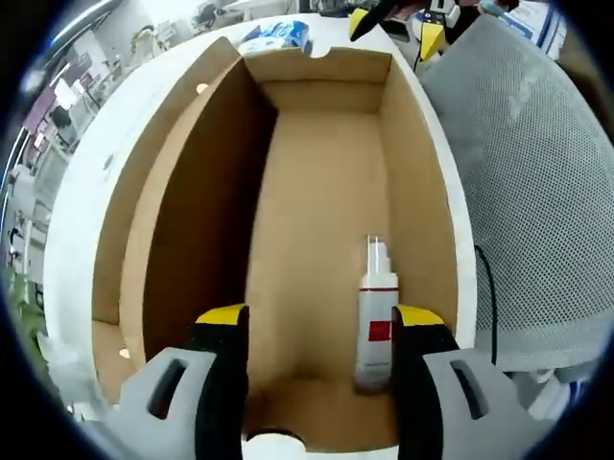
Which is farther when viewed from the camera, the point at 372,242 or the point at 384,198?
the point at 384,198

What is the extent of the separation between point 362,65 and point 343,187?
126 mm

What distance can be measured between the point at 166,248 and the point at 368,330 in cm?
13.8

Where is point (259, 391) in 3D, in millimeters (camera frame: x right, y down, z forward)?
(-49, 146, 126)

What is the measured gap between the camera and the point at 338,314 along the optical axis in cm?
14.8

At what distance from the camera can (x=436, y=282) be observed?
0.092m

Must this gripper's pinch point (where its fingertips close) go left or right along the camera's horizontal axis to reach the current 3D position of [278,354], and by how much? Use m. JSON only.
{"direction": "left", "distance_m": 0.027}

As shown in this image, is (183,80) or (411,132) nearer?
(411,132)

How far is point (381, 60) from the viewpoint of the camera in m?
0.142

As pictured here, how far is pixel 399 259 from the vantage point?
0.149m

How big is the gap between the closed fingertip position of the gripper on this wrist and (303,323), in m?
0.038

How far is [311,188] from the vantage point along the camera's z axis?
0.608ft

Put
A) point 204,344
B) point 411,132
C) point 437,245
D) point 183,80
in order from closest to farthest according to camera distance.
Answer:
point 204,344
point 437,245
point 411,132
point 183,80

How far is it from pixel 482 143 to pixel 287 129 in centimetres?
24.5

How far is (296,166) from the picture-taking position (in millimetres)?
194

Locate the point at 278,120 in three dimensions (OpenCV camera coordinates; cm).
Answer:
(-4.3, -12.0, 21.6)

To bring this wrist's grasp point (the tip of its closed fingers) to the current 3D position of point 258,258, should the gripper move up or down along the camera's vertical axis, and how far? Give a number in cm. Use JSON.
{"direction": "up", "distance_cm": 2.0}

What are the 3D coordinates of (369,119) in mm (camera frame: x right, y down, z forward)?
(64, -122, 212)

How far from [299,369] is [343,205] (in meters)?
0.146

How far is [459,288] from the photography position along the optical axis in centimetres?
7.1

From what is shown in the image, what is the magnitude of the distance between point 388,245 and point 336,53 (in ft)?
0.607

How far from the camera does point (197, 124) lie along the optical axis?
11.3cm

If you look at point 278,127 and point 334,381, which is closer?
point 334,381

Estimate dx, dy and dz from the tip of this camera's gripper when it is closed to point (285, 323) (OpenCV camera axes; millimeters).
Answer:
(-22, 30, 23)

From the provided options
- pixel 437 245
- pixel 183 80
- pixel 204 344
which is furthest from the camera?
pixel 183 80

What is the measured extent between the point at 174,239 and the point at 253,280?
0.254 feet

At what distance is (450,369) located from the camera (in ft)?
0.147
